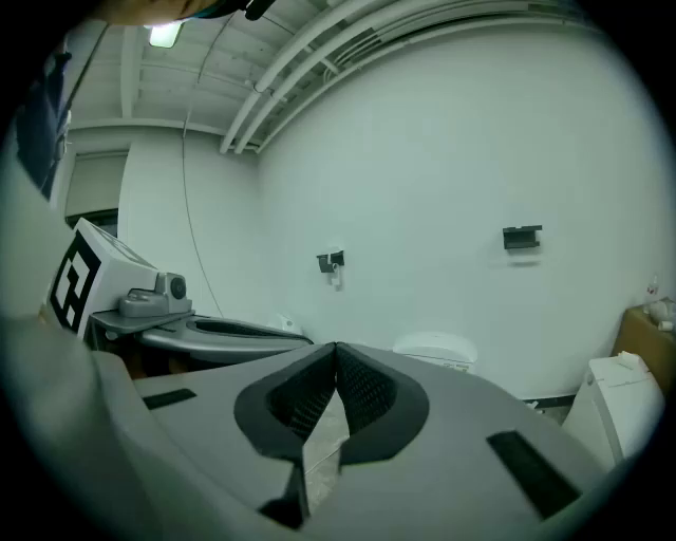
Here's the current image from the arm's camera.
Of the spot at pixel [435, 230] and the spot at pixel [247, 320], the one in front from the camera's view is the spot at pixel [435, 230].
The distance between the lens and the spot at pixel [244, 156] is one hundred fifty-eight centimetres.
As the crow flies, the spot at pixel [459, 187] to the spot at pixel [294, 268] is one hundred forty-two centimetres.
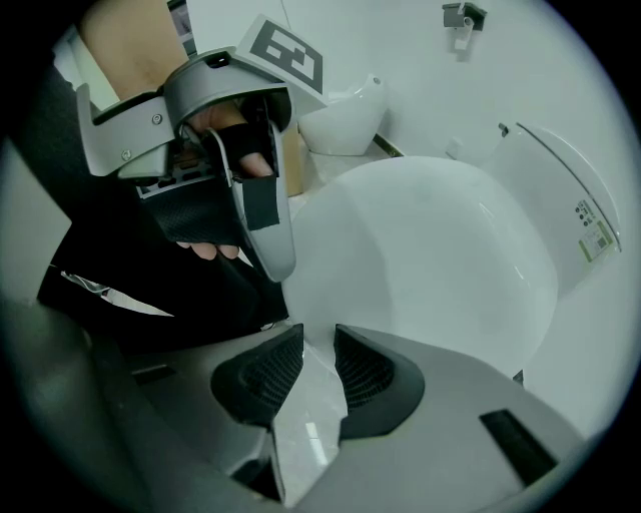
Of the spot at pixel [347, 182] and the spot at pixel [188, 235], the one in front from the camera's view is the spot at pixel [188, 235].
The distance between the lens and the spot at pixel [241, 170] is seven centimetres.
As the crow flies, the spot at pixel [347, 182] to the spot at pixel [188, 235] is sixteen centimetres.
